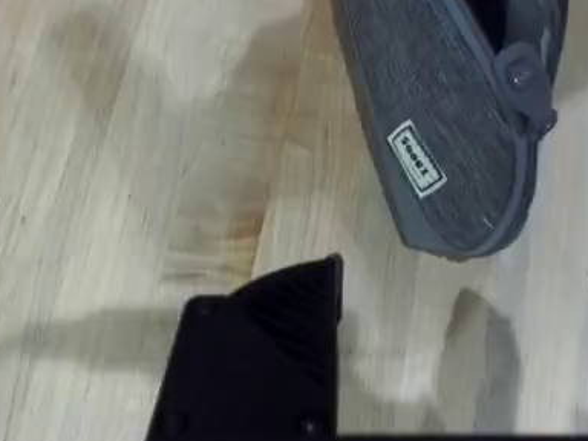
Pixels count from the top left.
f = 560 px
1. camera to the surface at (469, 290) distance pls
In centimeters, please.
Around 31.5 cm
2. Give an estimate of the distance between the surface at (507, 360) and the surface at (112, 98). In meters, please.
Around 0.265 m
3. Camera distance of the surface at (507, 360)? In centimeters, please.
Around 30.8 cm
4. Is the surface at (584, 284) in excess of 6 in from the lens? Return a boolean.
True
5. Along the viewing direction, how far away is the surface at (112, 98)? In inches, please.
Around 12.5 in
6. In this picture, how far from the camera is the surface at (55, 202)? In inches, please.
Around 11.8 in
